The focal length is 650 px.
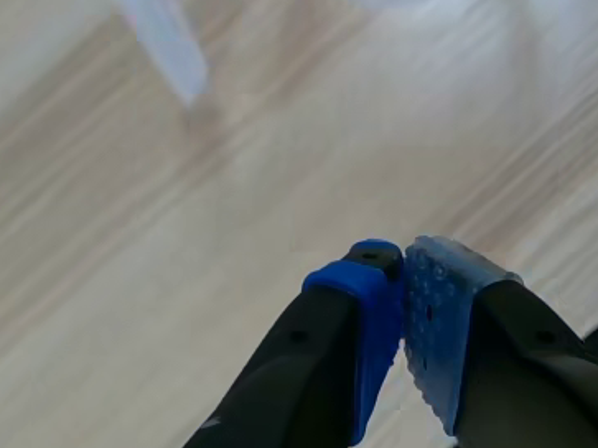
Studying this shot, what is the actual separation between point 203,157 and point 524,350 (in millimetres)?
171

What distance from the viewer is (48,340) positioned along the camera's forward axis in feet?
0.787

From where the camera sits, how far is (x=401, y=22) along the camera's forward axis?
0.221 metres

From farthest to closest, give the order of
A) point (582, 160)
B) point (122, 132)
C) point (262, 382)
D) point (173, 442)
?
1. point (122, 132)
2. point (173, 442)
3. point (582, 160)
4. point (262, 382)

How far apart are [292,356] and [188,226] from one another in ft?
0.501

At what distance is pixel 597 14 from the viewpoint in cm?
20.2

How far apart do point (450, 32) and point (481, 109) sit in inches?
1.17

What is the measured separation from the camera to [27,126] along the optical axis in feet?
0.855

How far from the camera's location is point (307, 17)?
23.3 cm

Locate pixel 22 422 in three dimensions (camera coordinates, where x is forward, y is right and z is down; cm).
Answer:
(23.7, -9.8, 7.1)

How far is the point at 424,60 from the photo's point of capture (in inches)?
8.52

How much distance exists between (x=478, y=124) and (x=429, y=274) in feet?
0.383

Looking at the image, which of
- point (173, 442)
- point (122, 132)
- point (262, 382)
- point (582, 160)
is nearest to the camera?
point (262, 382)

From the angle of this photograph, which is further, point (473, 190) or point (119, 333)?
point (119, 333)

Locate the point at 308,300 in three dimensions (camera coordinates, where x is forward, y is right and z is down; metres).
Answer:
(0.100, 0.002, 0.012)

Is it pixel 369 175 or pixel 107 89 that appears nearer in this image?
pixel 369 175

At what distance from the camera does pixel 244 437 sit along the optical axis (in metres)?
0.070

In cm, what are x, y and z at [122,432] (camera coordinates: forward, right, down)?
(22.4, -6.0, 7.1)

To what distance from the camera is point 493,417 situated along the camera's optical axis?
90 mm

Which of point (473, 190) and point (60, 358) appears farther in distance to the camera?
point (60, 358)

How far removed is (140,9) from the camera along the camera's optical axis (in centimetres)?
25.5

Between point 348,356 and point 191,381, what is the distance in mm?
136

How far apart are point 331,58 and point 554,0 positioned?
76 mm
